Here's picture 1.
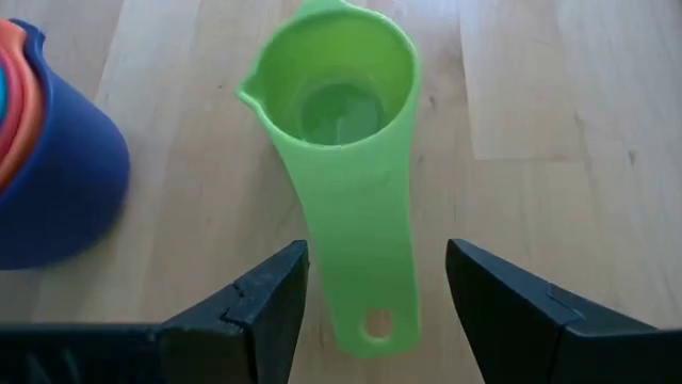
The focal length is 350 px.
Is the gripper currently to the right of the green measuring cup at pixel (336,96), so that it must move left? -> yes
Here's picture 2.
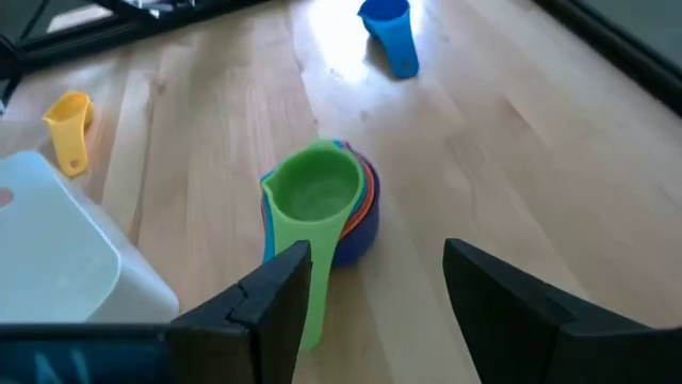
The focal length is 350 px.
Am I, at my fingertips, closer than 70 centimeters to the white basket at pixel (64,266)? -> yes
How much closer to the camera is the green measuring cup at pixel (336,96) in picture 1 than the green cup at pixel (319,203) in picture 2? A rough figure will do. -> 8 centimeters
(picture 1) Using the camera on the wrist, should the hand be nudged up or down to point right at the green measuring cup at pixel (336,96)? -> up
